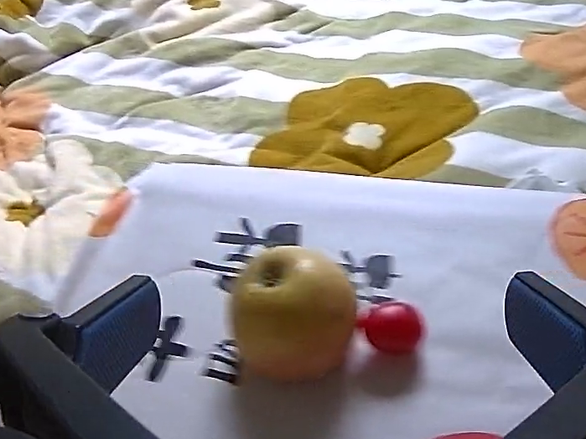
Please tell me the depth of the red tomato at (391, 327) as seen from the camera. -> About 32.9 cm
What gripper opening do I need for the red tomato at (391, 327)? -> About 3.4 cm
